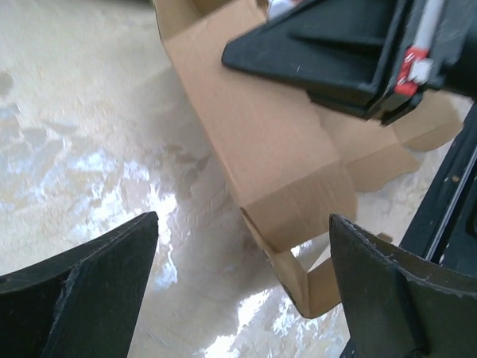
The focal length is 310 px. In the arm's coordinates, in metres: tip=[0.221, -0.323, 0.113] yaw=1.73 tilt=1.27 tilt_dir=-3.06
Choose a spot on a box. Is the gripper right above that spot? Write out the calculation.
Box: pixel (296, 158)
Spot straight below the gripper: (213, 253)
Offset right in the picture ≈ 0.023 m
Offset up in the picture ≈ 0.029 m
Picture right, in the arm's axes = (cos(yaw), sin(yaw)) = (cos(1.73), sin(1.73)) = (-0.159, 0.987)
Picture up, in the arm's axes = (-sin(yaw), cos(yaw)) = (-0.987, -0.159)
Move = offset right · picture right + offset up · picture up = 0.023 · (-0.159, 0.987) + 0.029 · (-0.987, -0.159) = (-0.032, 0.018) m
New position = tip + move = (0.221, -0.323) + (-0.032, 0.018) = (0.189, -0.305) m
Distance to move = √((-0.032)² + 0.018²) = 0.037 m
Lined up (within 0.02 m)? 0.037 ≥ 0.02, so no
